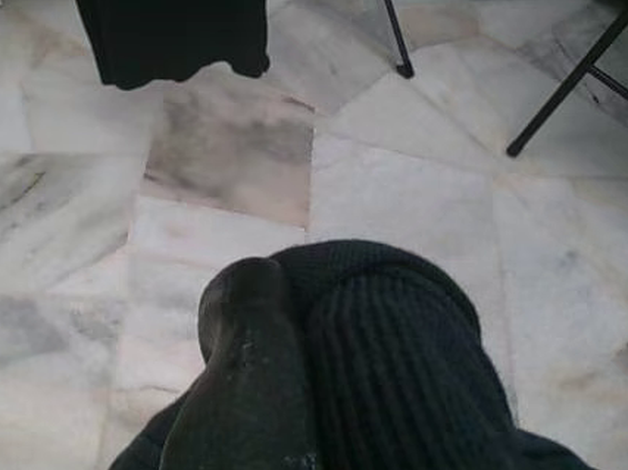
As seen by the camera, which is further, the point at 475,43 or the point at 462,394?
the point at 475,43

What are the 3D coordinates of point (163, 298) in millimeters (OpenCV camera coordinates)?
(-238, 102, 911)

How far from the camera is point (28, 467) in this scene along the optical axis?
2.498 ft

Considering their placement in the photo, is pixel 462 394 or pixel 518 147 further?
pixel 518 147

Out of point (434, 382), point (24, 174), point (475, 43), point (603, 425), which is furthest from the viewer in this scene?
point (475, 43)

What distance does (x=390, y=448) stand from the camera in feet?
0.204

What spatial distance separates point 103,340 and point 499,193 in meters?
0.705

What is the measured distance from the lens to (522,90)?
1.180 metres

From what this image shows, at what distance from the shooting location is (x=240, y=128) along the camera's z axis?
1092 millimetres

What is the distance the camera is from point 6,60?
1.155 metres

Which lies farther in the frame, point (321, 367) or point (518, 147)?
point (518, 147)

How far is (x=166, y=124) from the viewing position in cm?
109.0

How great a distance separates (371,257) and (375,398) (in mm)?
28

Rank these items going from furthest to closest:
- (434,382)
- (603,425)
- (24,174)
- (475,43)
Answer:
1. (475,43)
2. (24,174)
3. (603,425)
4. (434,382)

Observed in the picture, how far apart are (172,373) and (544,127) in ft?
2.641

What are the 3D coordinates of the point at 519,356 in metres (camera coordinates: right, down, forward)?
(0.308, 0.184, 0.907)

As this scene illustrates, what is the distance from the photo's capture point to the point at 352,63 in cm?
118.8

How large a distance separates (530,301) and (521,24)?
2.055ft

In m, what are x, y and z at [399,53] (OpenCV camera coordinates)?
(0.159, -0.343, 1.160)

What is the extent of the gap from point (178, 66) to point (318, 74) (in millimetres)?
318

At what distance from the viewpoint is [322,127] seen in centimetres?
110.4

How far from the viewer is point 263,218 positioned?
3.277 feet

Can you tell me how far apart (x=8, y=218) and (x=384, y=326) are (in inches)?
40.60
